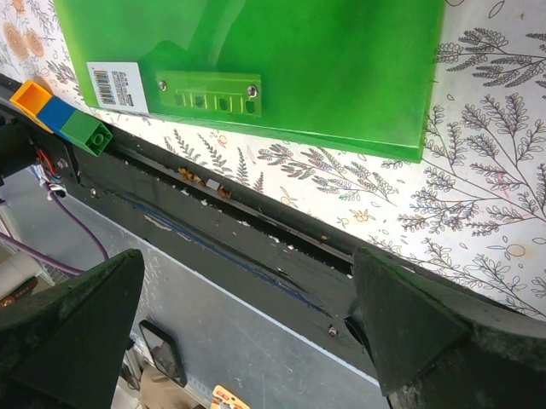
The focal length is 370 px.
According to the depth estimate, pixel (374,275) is 125mm from the camera.
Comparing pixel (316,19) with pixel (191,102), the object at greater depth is pixel (191,102).
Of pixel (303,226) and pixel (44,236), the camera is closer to pixel (303,226).
